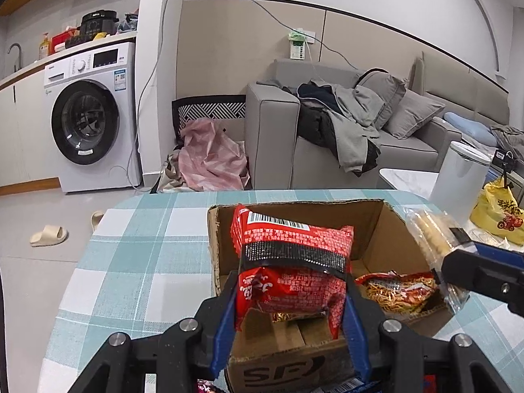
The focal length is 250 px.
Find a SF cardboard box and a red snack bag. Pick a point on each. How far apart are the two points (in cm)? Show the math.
SF cardboard box: pixel (273, 358), depth ~ 14.9 cm
Red snack bag: pixel (294, 267), depth ~ 10.5 cm
Gap across the image ~ 7.8 cm
Depth gap = 14.9 - 10.5 = 4.4 cm
Distance = sqrt(gap across the image**2 + depth gap**2) = sqrt(7.8**2 + 4.4**2) = 9.0 cm
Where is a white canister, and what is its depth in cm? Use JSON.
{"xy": [462, 174], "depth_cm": 67.6}
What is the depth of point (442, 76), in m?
2.073
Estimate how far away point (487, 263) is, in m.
0.120
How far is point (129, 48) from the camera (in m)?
1.071
